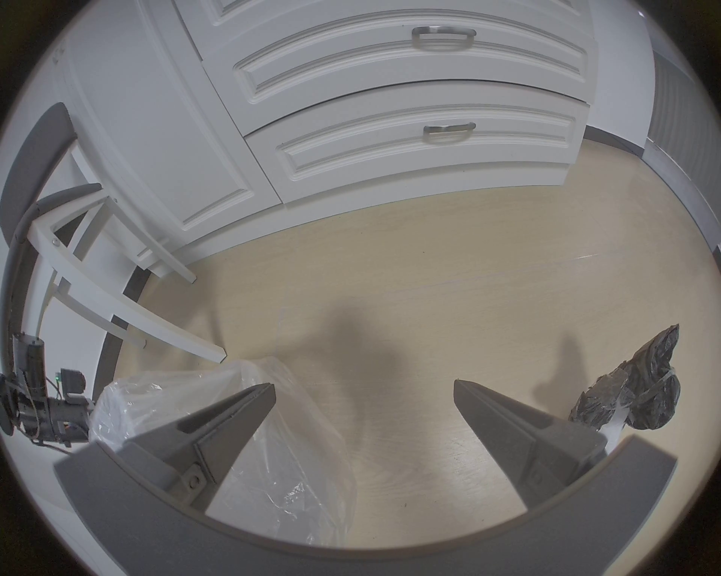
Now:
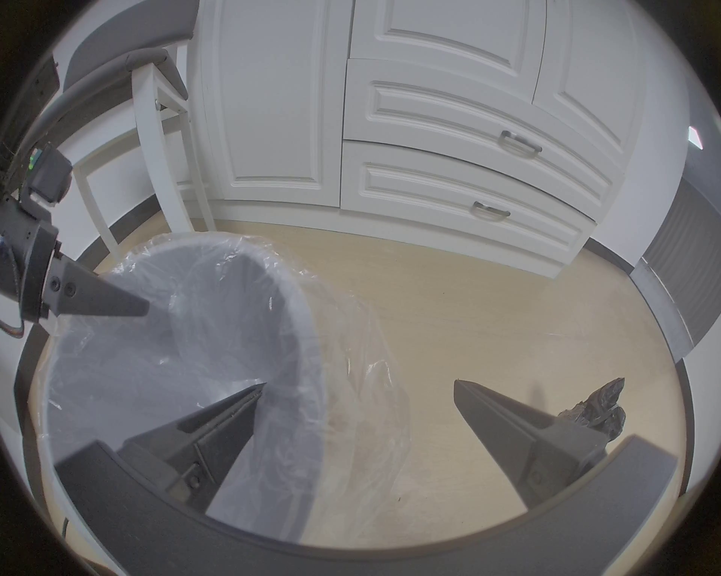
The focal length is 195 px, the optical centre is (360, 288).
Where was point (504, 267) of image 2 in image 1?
[496, 190]
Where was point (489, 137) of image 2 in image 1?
[399, 44]
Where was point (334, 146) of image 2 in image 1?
[240, 148]
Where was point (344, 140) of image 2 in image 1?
[244, 136]
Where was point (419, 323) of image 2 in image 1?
[397, 301]
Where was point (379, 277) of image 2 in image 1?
[344, 261]
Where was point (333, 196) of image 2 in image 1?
[270, 195]
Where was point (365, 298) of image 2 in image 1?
[332, 293]
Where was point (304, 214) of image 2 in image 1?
[256, 224]
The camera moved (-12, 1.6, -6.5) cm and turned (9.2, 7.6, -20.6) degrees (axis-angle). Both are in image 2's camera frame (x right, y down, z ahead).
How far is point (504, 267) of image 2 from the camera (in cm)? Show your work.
Match in image 1: (496, 190)
Lens distortion: too large to triangulate
Estimated depth: about 54.8 cm
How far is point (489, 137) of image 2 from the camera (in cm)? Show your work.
Match in image 1: (399, 44)
Lens distortion: too large to triangulate
Estimated depth: about 30.9 cm
